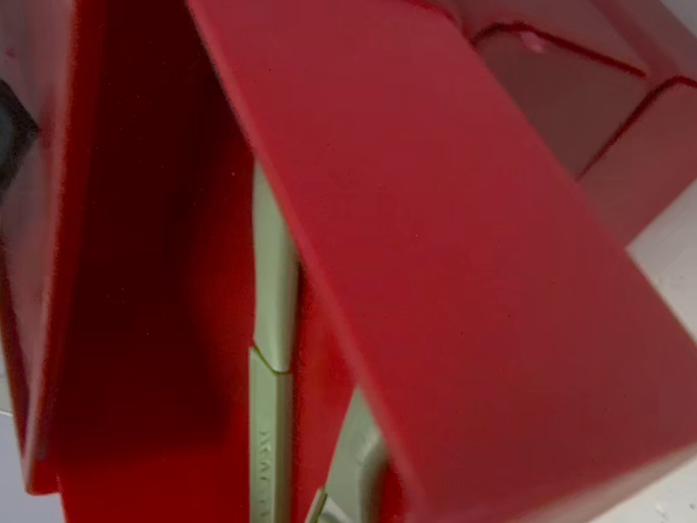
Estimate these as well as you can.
camera-to-spot at (x=80, y=151) distance	11.3 cm
the spot at (x=314, y=213) z-depth	6.8 cm
the spot at (x=50, y=486) depth (from camera)	20.8 cm
camera range to the spot at (x=374, y=168)	7.5 cm
sensor-to-spot at (x=385, y=223) distance	7.1 cm
the spot at (x=681, y=513) distance from the spot at (x=550, y=27)	20.0 cm
nearer item, the spot at (x=550, y=27) vs the spot at (x=681, y=513)	the spot at (x=550, y=27)
the spot at (x=385, y=223)–the spot at (x=50, y=486) distance	19.5 cm
